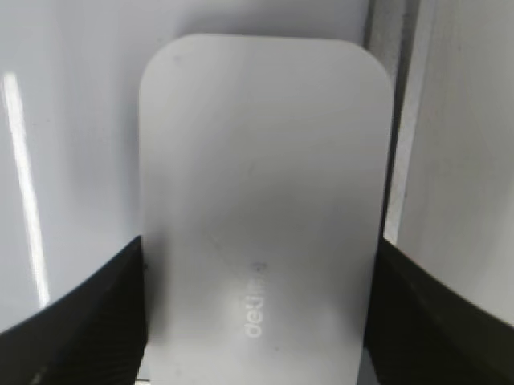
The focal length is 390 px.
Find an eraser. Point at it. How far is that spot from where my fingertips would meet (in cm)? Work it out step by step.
Where the fingertips would meet: pixel (255, 260), depth ≈ 12.1 cm
Eraser: pixel (261, 200), depth ≈ 9.6 cm
Forward = object depth - fingertip depth = 9.6 - 12.1 = -2.5 cm
Right of the fingertips ≈ 0.2 cm
Down from the fingertips ≈ -2.0 cm
Total distance = √(forward² + right² + down²) = √((-2.5)² + 0.2² + (-2.0)²) = 3.2 cm
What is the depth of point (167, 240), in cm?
9.9
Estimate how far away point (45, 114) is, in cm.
13.5
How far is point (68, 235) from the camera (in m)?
0.15
